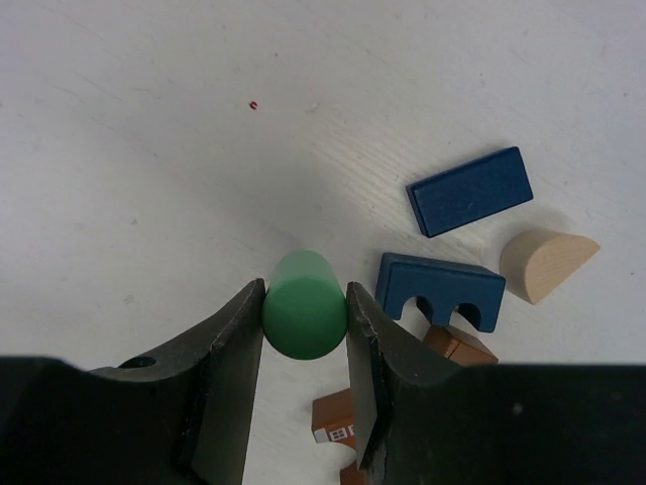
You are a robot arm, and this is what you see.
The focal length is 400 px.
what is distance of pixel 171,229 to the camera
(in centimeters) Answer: Maybe 22.3 centimeters.
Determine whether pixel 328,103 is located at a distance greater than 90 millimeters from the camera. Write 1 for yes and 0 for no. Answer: 1
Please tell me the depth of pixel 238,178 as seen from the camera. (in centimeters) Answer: I'd estimate 21.9 centimeters.
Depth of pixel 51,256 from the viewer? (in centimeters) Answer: Somewhere near 22.5 centimeters.
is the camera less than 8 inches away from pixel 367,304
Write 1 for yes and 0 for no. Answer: 1
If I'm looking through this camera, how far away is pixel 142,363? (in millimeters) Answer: Looks like 75 millimeters.
